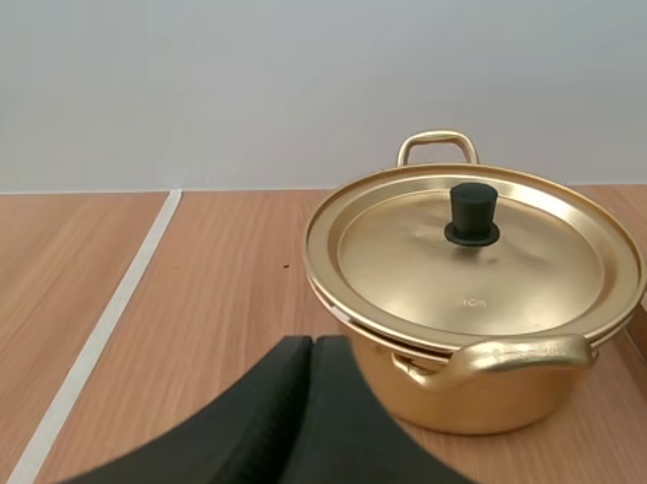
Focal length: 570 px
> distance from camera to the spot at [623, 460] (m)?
The depth is 0.253 m.
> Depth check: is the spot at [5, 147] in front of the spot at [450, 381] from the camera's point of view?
no
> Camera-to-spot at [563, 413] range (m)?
About 0.279 m from the camera.
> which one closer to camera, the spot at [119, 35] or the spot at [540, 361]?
The spot at [540, 361], by the look of it.
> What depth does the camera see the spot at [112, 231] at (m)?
Depth: 0.457 m.
